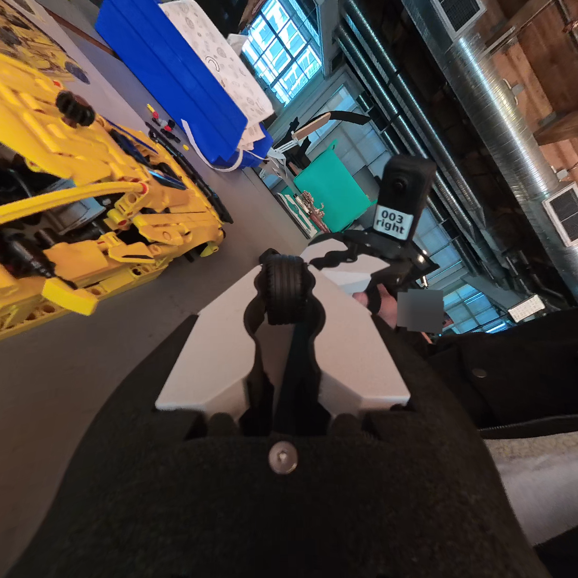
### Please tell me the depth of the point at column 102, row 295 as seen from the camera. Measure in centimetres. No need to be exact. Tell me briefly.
It's roughly 14 centimetres from the lens.

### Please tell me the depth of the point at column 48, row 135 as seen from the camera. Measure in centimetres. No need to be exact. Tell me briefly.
It's roughly 10 centimetres from the lens.

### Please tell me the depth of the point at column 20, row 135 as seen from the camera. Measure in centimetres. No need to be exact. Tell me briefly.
It's roughly 9 centimetres from the lens.

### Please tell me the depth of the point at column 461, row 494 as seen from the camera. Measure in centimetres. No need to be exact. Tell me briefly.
It's roughly 5 centimetres from the lens.

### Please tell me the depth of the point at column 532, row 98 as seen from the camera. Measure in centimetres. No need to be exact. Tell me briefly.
It's roughly 303 centimetres from the lens.

